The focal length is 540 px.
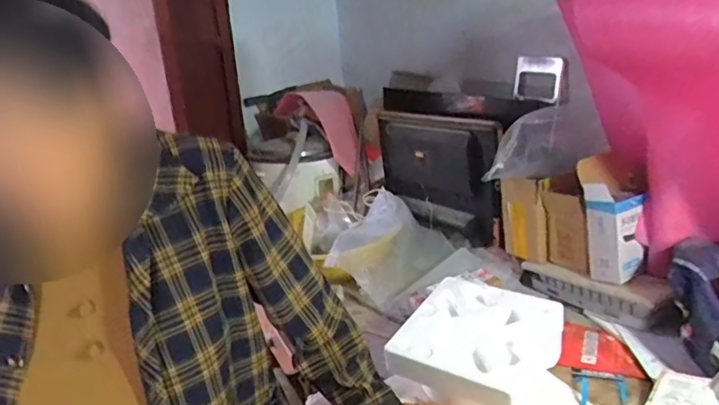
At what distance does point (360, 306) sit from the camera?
1.15 m

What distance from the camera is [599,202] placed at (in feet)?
3.14

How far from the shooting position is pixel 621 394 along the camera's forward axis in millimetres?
822

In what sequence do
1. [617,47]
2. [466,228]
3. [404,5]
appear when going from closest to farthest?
[617,47] < [466,228] < [404,5]

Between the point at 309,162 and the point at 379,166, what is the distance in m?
0.21

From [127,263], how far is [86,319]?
0.08m

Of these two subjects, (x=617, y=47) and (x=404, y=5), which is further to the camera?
(x=404, y=5)

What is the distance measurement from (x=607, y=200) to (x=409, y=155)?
0.52m

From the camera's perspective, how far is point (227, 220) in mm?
689

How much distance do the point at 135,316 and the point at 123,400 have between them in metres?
0.10

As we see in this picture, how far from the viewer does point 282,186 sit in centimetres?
149.9

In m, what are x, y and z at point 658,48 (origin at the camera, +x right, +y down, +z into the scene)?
(0.379, -0.195, 0.679)

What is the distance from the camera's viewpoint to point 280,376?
3.572 feet

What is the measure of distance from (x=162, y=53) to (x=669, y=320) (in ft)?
4.13

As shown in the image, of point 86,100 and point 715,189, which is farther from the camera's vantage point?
point 715,189

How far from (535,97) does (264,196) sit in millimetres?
737

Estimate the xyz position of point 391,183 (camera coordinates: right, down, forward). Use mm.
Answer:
(87, -52, 1474)

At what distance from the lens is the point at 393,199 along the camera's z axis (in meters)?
1.36

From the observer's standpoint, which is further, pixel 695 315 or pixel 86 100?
pixel 695 315

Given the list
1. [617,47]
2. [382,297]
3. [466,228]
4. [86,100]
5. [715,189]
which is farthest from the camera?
[466,228]

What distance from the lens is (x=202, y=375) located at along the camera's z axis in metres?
0.66

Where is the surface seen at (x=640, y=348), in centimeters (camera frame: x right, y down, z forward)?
(47.7, 24.8, 91.0)

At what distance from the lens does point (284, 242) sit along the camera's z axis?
0.75m
